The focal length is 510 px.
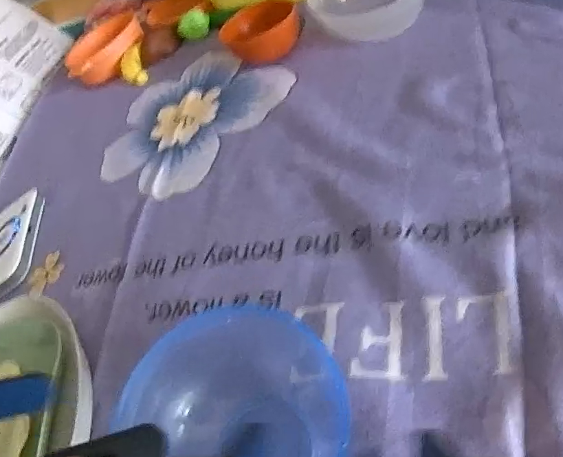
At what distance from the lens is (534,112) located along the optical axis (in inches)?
10.67

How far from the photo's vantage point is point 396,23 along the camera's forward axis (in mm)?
348

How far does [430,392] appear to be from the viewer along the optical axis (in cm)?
20.0

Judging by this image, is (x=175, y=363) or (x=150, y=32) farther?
(x=150, y=32)

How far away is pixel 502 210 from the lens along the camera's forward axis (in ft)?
0.784

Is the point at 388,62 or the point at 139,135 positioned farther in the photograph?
the point at 139,135

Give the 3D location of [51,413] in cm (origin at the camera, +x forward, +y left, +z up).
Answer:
(25.6, 13.3, -9.8)

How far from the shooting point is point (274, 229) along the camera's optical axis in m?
0.290

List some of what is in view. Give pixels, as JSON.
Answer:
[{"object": "translucent blue plastic bowl", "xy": [232, 431]}]

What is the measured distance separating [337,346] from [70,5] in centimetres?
67.7

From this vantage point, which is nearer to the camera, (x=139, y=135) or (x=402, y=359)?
(x=402, y=359)

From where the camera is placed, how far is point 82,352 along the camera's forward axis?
270mm

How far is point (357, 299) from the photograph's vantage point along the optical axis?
24.0 centimetres

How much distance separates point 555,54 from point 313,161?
0.180 metres

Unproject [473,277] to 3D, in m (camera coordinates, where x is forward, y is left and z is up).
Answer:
(0.223, -0.088, -0.021)

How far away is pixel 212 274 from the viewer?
288mm

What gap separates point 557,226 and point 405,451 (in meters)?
0.129

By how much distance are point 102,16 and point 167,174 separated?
405 mm
